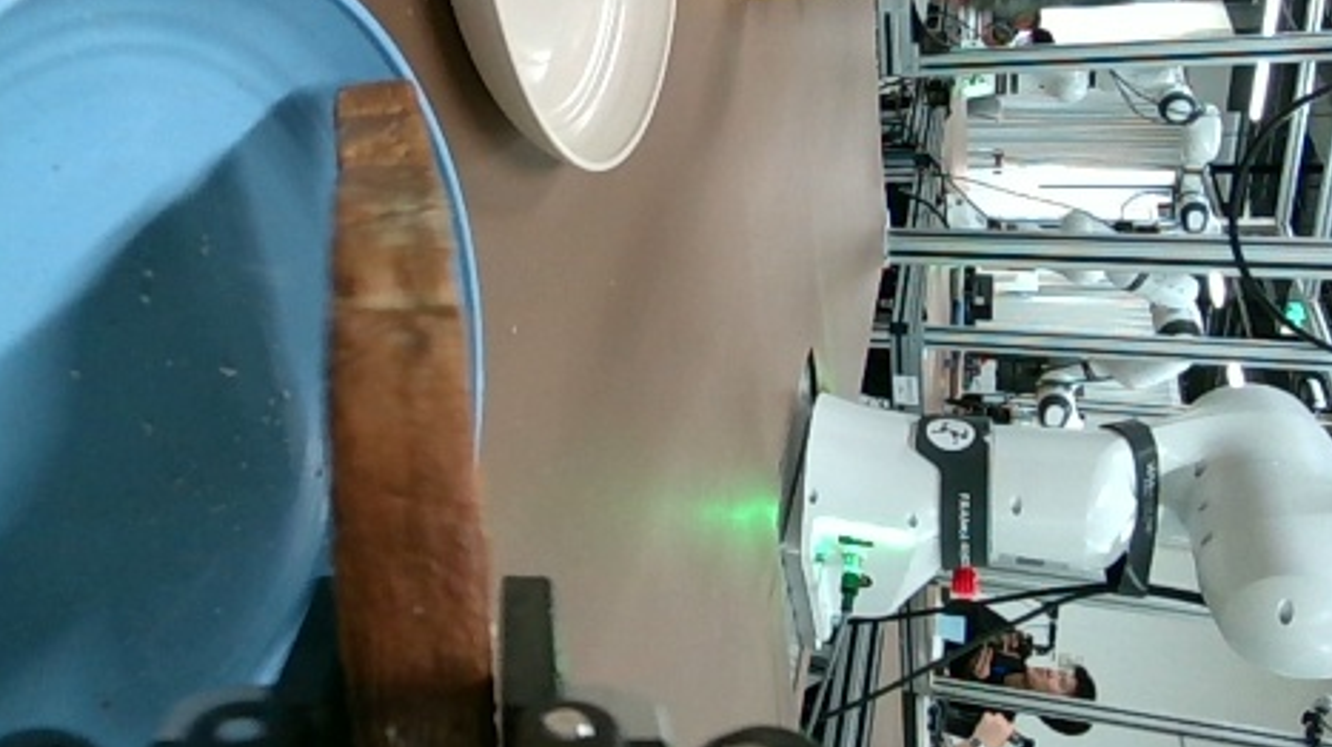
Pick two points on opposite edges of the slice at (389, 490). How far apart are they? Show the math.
Real span ≈ 1.8 cm
Opposite edges: (333, 494), (481, 486)
Span in the image = √((481 − 333)² + (494 − 486)²) = 148 px
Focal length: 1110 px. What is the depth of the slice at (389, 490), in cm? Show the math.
Distance from the camera = focal length × real span ÷ span in the image = 1110 × 1.8 ÷ 148 = 13.5 cm
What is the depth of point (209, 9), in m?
0.221
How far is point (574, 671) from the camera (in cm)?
46.4
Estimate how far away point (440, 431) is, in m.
0.137
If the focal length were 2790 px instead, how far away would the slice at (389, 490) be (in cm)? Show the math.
Distance from the camera = focal length × real span ÷ span in the image = 2790 × 1.8 ÷ 148 = 33.9 cm
